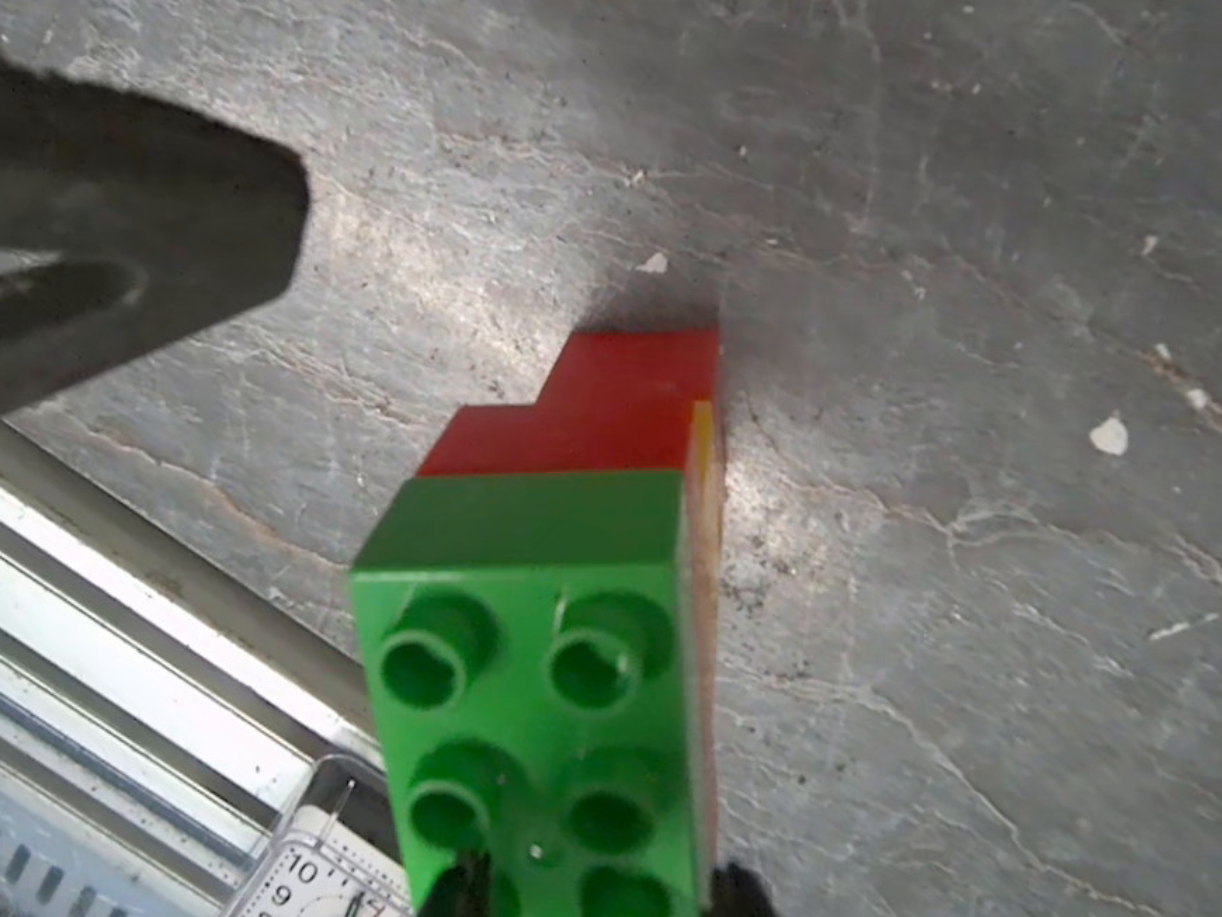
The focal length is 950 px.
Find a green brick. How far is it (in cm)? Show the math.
Position in the image: (524, 618)
Edge pixels: (391, 796), (706, 780)
Size in the image = sqrt((706 - 391)^2 + (796 - 780)^2) = 315 px
True size ≈ 3.1 cm
Depth = focal length * true size / size in the image = 950 * 3.1 / 315 = 9.3 cm
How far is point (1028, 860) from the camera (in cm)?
22.8
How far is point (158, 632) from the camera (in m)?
0.248
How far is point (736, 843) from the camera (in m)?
0.239
